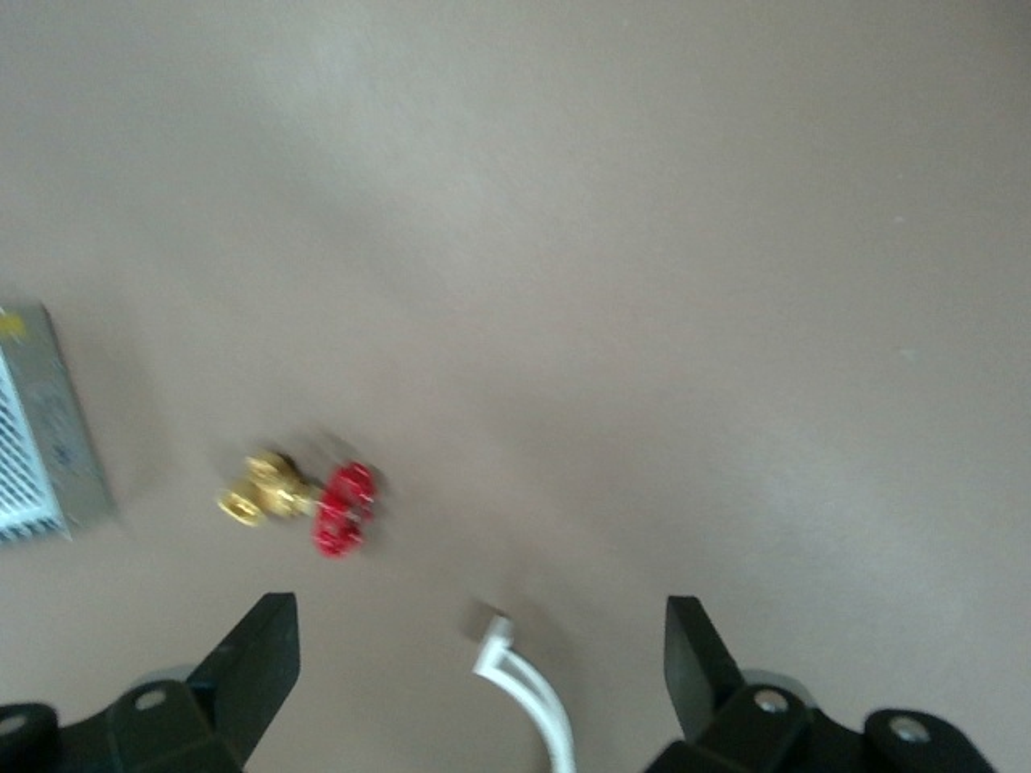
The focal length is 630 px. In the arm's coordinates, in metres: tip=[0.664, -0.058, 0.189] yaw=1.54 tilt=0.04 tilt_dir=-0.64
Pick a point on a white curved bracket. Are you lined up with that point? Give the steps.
White curved bracket: at (500, 664)
Spot straight below the gripper: (511, 460)
Gap right in the image ≈ -0.007 m
Gap up in the image ≈ -0.115 m
Image right, in the arm's axes = (cos(yaw), sin(yaw)) = (cos(1.54), sin(1.54)) = (0.031, 1.000)
Image up, in the arm's axes = (-sin(yaw), cos(yaw)) = (-1.000, 0.031)
Move = gap right · image right + gap up · image up = -0.007 · (0.031, 1.000) + (-0.115) · (-1.000, 0.031) = (0.115, -0.011) m
Target = tip + move = (0.664, -0.058) + (0.115, -0.011) = (0.779, -0.069) m
Distance to move = √(0.115² + (-0.011)²) = 0.116 m
Lined up (within 0.02 m)? 0.116 ≥ 0.02, so no
